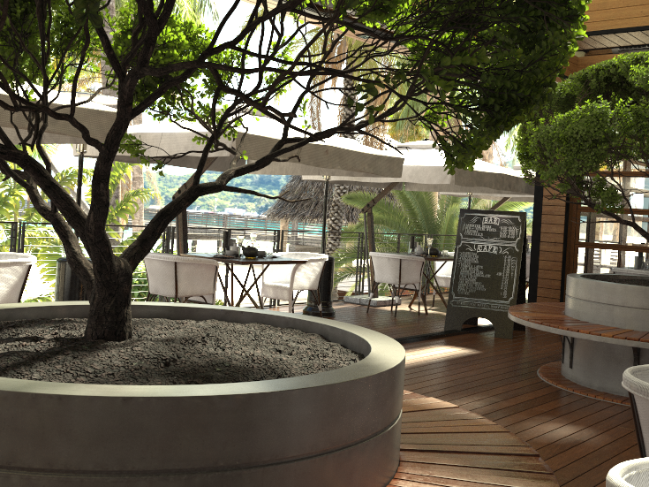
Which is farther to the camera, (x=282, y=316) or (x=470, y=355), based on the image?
(x=470, y=355)

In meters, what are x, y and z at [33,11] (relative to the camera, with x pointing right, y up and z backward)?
(-1.19, 0.95, -3.22)

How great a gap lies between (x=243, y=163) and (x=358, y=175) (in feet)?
5.85

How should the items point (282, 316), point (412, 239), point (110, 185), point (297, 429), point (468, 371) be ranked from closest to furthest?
point (297, 429)
point (282, 316)
point (468, 371)
point (412, 239)
point (110, 185)

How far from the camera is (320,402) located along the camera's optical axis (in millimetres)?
1891

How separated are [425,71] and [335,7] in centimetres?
185

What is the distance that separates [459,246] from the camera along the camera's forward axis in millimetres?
8975

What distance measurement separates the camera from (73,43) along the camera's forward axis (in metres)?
3.47

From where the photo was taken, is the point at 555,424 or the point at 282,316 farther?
the point at 555,424

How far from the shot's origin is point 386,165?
7.90 metres

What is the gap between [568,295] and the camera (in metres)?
6.49

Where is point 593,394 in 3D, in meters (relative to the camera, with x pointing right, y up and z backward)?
(2.01, -1.13, -5.83)

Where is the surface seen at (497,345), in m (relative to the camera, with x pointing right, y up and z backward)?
(1.78, -1.04, -8.03)

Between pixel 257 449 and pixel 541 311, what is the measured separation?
5227 mm

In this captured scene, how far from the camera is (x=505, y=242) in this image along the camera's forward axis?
8766 mm

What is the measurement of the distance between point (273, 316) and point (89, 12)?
1.97 m

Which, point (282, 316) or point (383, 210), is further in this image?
point (383, 210)

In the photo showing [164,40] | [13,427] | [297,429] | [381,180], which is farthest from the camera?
[381,180]

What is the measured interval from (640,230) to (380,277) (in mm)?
4170

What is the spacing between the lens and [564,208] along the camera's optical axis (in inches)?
385

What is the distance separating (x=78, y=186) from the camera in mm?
6965

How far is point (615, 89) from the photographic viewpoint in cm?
617

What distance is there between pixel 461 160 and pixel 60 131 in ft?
12.6
